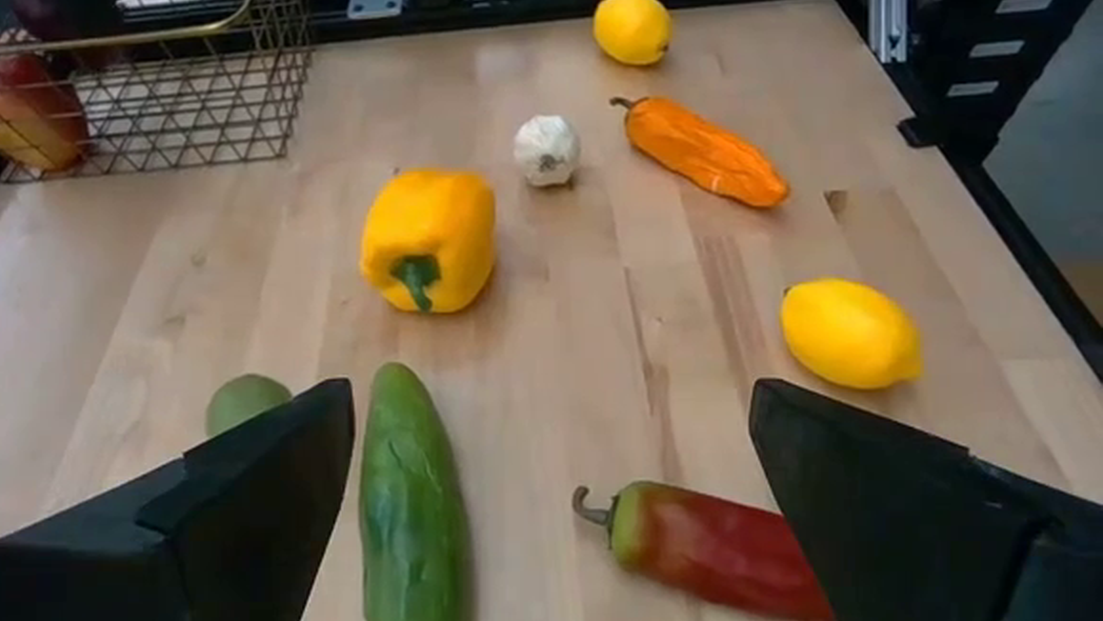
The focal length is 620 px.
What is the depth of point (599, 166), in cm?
44.6
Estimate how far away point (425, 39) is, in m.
0.573
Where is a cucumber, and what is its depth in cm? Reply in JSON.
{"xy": [408, 515], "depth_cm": 26.5}
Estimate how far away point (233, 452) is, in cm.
7.8
